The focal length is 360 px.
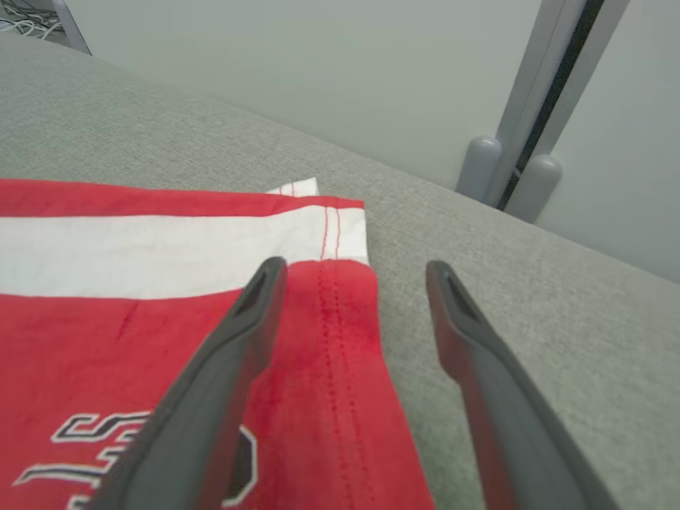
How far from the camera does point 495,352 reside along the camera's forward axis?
0.072 m

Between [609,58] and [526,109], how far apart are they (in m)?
0.087

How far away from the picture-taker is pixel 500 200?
450 mm

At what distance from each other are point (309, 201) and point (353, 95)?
1.236ft

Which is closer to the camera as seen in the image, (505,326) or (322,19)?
(505,326)

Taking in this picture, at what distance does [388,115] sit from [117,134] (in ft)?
1.129

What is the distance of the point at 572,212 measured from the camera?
16.41 inches

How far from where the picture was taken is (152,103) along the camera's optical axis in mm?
241

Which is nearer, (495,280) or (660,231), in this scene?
(495,280)

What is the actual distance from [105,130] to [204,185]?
83 mm

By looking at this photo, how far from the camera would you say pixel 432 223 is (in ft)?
0.581

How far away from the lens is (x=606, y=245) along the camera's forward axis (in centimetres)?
41.7

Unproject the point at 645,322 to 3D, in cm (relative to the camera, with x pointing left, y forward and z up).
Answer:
(-13.0, 14.4, -2.9)

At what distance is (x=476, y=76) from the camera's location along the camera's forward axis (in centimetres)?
37.8

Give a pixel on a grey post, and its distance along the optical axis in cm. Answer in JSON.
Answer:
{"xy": [538, 186], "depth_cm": 41.5}

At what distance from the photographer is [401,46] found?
0.402 meters

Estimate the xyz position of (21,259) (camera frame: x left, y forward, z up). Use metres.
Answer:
(0.111, 0.129, -0.001)

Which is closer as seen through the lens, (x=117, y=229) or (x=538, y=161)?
(x=117, y=229)
